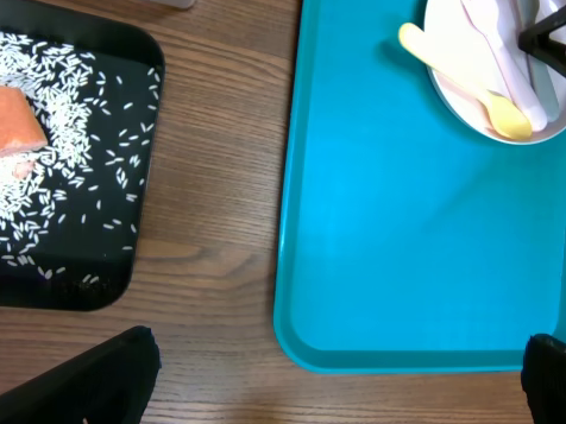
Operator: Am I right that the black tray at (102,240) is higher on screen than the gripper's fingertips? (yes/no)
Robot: yes
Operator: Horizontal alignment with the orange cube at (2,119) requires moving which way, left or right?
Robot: left
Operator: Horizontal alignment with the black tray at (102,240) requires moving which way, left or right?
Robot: left
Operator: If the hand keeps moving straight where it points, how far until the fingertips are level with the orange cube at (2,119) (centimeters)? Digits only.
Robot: 17.1
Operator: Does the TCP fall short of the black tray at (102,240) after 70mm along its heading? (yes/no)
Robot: yes
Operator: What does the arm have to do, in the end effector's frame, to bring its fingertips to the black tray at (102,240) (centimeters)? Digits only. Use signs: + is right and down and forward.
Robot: (-17.2, 6.8, 16.8)
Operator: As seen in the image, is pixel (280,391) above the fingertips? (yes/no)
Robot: no
